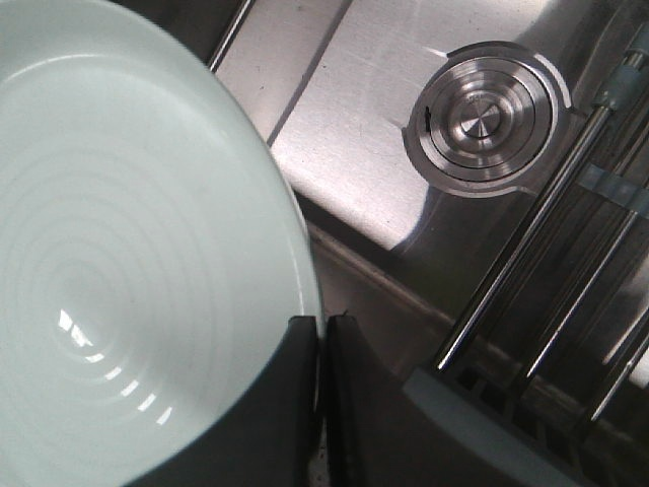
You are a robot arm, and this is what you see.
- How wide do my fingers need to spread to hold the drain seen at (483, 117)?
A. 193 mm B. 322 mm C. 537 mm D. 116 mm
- D. 116 mm
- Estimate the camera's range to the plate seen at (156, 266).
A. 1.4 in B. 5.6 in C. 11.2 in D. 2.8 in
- B. 5.6 in
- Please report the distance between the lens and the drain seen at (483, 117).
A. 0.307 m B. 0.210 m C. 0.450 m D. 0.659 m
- C. 0.450 m
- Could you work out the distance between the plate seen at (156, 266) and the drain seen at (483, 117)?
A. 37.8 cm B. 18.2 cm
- A. 37.8 cm
